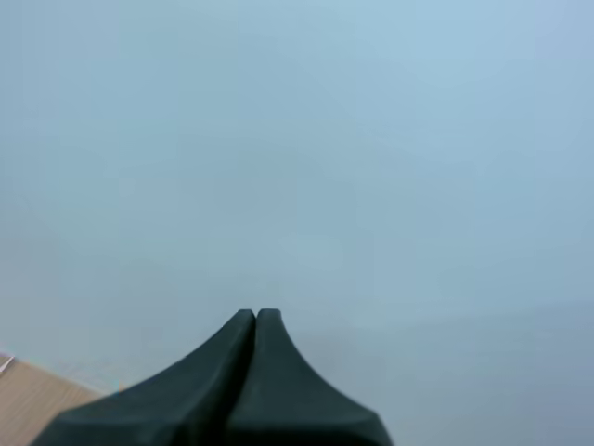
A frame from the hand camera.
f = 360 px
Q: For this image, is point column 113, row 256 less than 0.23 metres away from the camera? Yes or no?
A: no
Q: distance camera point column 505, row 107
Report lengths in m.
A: roughly 0.206 metres
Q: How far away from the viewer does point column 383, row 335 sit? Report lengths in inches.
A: roughly 12.6 inches
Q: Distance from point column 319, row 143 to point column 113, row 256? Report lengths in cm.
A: roughly 24.8 centimetres
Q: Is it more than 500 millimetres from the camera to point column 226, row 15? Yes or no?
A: no
